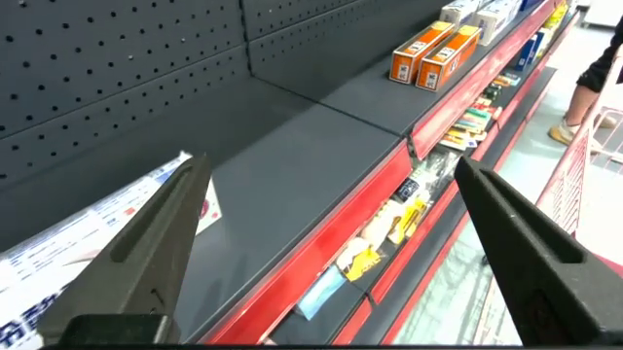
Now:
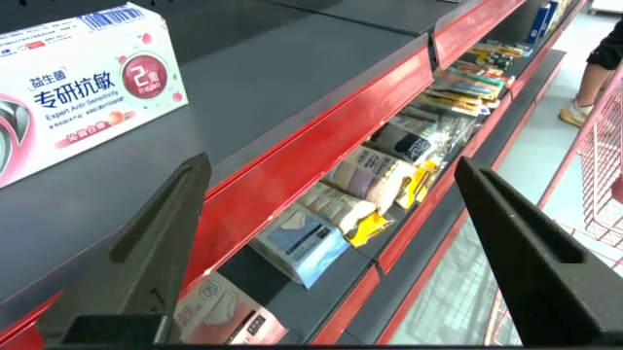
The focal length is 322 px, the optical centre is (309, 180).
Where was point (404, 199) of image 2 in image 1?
[395, 235]
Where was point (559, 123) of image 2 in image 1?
[548, 141]
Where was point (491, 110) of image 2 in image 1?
[478, 142]
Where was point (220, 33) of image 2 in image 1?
[238, 128]
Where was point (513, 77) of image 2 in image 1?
[500, 108]
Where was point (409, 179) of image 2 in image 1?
[399, 218]
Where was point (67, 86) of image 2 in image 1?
hidden
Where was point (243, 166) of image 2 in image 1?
[266, 282]
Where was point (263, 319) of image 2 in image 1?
out of view
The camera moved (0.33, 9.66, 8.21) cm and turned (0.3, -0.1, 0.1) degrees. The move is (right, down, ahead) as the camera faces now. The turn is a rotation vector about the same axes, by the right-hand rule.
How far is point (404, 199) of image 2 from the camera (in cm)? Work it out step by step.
Match in image 1: (395, 235)
Lens distortion: small
With the camera's turn undone = (395, 235) rotated by (-0.3, 0.1, -0.1) degrees = (396, 237)
Parallax in y = 237 - 199 = 38 px
Pixels from centre = 237 - 180 = 57 px
Depth = (focal length · move down - pixels from centre · move ahead) / parallax = (322 · 9.66 - 57 · 8.21) / 38 = (3110.52 - 467.97) / 38 = 2642.55 / 38 = 69.5 cm
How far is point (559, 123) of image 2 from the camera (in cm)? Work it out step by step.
Match in image 1: (548, 141)
Lens distortion: small
With the camera's turn undone = (548, 141) rotated by (-0.3, 0.1, -0.1) degrees = (549, 142)
Parallax in y = 142 - 123 = 19 px
Pixels from centre = 142 - 180 = -38 px
Depth = (focal length · move down - pixels from centre · move ahead) / parallax = (322 · 9.66 - (-38) · 8.21) / 19 = (3110.52 - (-311.98)) / 19 = 3422.5 / 19 = 180.1 cm
